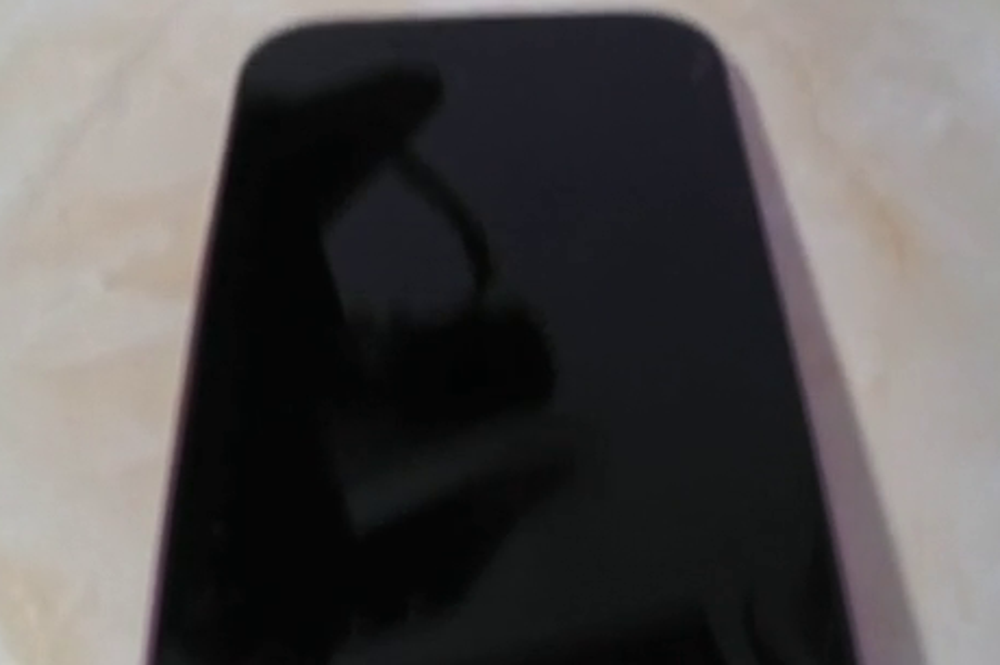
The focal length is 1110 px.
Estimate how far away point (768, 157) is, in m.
0.162
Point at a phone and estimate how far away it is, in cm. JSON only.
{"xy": [498, 585], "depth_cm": 11.7}
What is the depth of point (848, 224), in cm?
15.7
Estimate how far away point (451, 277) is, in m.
0.141
